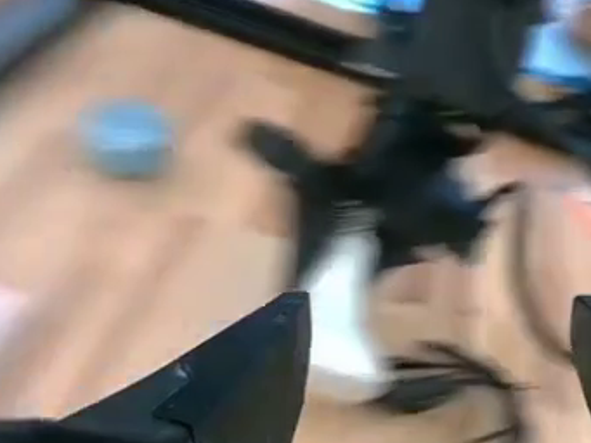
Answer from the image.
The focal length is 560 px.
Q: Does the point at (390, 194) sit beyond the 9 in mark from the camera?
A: Yes.
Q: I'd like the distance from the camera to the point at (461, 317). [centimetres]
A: 45.4
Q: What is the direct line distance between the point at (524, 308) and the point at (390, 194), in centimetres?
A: 23.4
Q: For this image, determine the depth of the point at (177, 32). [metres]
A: 0.654
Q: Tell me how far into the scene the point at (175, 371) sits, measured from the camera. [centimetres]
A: 7.5
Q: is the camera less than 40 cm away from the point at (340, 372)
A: Yes.
